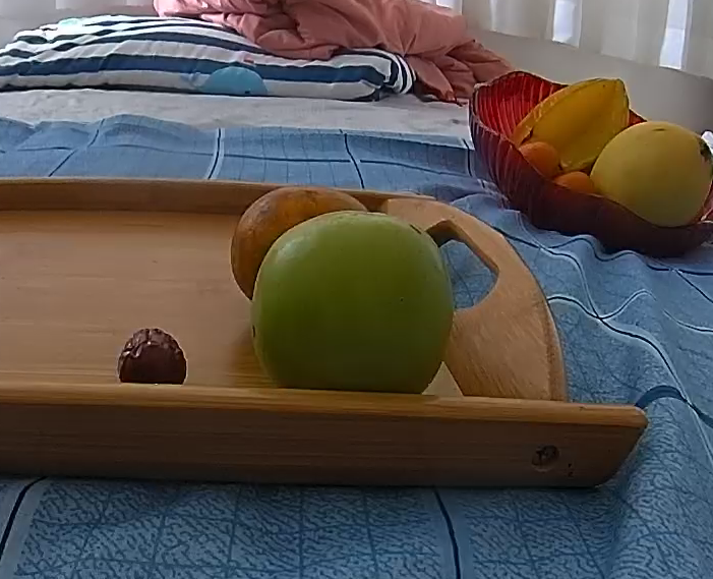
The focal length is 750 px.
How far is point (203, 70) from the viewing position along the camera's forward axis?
1134 millimetres

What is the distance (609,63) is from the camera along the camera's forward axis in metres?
1.73

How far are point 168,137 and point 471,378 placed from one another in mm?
460

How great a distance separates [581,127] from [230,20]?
0.81m

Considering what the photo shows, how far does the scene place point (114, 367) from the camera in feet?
0.76

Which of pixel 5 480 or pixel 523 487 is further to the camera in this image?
pixel 523 487

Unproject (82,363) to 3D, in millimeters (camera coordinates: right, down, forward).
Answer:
(-88, 23, 233)

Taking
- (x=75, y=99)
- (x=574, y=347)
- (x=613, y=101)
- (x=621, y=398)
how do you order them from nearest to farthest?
(x=621, y=398), (x=574, y=347), (x=613, y=101), (x=75, y=99)

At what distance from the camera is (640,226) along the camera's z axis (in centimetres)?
50.0

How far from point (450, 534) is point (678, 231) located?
1.313 ft

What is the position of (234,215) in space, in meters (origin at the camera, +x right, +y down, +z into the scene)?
(-0.066, -0.041, 0.412)

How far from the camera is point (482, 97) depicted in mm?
608

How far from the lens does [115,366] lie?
0.23 meters

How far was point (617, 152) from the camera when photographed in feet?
1.69

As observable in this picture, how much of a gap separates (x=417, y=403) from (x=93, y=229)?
234mm

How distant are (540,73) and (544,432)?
167.1 cm

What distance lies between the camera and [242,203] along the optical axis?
0.41 m

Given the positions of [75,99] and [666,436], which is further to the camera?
[75,99]

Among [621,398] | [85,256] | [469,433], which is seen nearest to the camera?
[469,433]

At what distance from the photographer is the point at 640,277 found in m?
0.39

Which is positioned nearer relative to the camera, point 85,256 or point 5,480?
point 5,480

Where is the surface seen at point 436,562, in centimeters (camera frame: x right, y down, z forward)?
(2.0, 6.2, 16.9)
